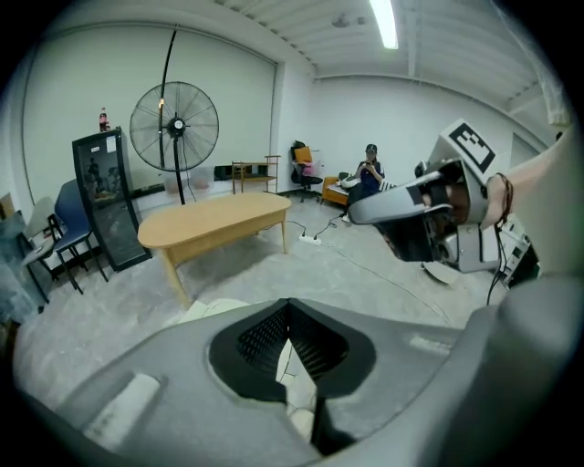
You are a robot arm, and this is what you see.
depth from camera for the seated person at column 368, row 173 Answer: 5.9 feet.
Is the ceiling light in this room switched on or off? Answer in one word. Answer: On
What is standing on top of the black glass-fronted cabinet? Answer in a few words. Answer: A bottle of dark drink
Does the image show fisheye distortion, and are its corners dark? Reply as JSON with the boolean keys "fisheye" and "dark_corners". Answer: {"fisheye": true, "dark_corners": true}
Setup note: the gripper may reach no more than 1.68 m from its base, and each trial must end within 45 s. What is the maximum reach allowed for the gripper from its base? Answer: The gripper may reach at most 1.68 m from its base.
